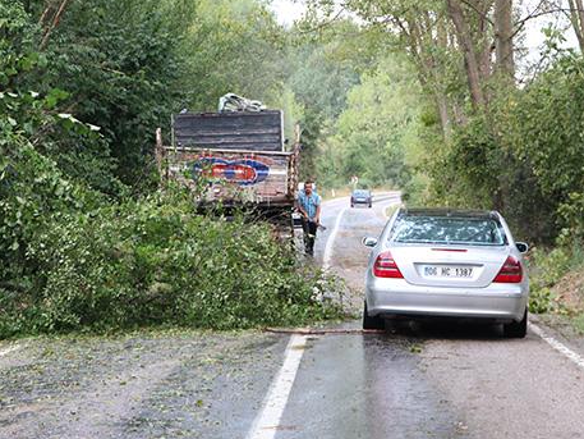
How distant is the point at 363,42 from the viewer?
4321cm

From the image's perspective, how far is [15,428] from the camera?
7.62m

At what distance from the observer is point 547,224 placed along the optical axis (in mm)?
25118

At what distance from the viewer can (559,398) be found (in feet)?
28.3

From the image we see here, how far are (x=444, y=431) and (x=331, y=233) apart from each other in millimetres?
30403

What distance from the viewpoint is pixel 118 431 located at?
741 centimetres

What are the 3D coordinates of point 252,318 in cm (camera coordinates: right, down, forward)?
(-50, 125, 1338)

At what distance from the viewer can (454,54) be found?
116 ft

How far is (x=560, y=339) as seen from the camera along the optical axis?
12.4 metres

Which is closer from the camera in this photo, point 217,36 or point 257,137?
point 257,137

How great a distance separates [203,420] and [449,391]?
7.54ft

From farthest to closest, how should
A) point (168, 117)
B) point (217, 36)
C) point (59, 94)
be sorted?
point (217, 36) > point (168, 117) > point (59, 94)

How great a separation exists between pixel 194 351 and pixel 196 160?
8.05m

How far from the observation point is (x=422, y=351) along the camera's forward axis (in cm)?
1122

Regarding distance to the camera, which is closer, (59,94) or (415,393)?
(415,393)

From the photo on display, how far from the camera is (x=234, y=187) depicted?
19.0 meters

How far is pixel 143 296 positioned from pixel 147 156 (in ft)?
43.6

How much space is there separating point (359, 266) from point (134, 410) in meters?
15.1

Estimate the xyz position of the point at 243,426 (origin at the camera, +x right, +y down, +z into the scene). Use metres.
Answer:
(-0.35, 1.48, 7.54)

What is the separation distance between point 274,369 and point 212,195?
30.1 feet

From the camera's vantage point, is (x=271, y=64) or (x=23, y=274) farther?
(x=271, y=64)

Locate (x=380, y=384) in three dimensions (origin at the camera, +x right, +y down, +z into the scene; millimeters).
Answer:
(773, 1445, 9209)

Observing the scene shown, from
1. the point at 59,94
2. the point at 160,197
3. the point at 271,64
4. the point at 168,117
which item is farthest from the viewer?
the point at 271,64
